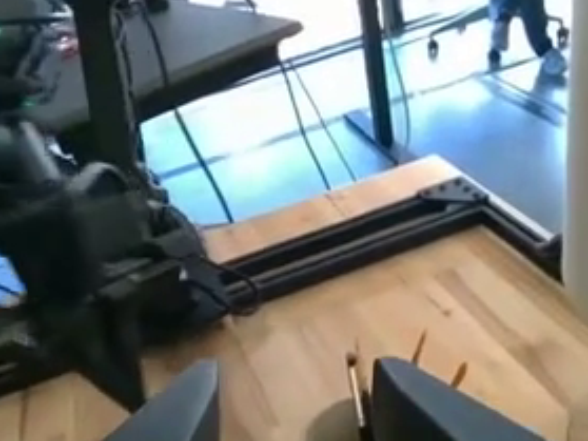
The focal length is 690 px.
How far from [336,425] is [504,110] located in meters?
2.733

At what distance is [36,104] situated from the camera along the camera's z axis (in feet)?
1.386

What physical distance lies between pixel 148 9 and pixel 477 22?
258.6 centimetres

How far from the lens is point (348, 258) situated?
29.85 inches

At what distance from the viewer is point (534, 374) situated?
582 mm

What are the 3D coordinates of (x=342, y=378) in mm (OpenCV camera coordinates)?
(43, 144, 616)

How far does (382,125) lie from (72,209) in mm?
2563

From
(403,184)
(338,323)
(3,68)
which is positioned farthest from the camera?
(403,184)

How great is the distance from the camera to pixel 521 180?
247.2 cm

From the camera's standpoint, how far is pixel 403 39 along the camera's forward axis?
357.4cm

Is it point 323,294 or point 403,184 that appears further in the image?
point 403,184

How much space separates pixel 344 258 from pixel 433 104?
2.537 m

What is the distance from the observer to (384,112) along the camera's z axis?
2873 millimetres

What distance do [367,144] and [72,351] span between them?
259.7 cm

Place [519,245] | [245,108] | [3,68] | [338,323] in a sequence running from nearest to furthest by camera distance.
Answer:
[3,68], [338,323], [519,245], [245,108]

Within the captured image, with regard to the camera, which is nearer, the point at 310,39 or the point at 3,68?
the point at 3,68

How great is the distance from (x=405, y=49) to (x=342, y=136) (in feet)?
2.570

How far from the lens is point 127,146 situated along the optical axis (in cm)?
63.6

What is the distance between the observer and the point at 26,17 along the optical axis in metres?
0.442

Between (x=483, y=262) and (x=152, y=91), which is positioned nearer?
(x=483, y=262)

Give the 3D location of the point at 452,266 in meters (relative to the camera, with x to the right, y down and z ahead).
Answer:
(0.165, 0.050, 0.732)

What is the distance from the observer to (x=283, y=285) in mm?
740

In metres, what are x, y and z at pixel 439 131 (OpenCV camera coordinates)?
(0.599, -0.364, 2.921)
